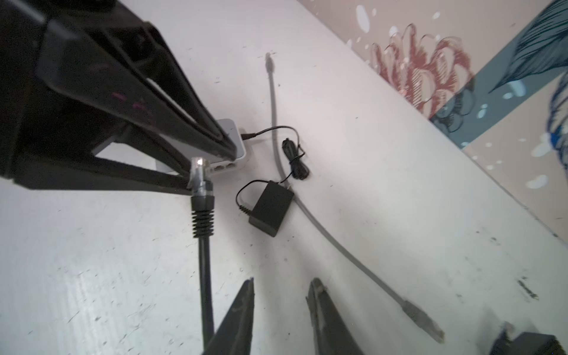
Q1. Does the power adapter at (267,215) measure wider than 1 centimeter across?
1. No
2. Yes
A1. 2. Yes

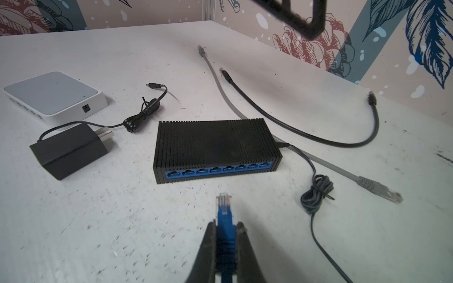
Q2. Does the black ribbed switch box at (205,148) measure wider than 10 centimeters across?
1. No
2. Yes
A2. 1. No

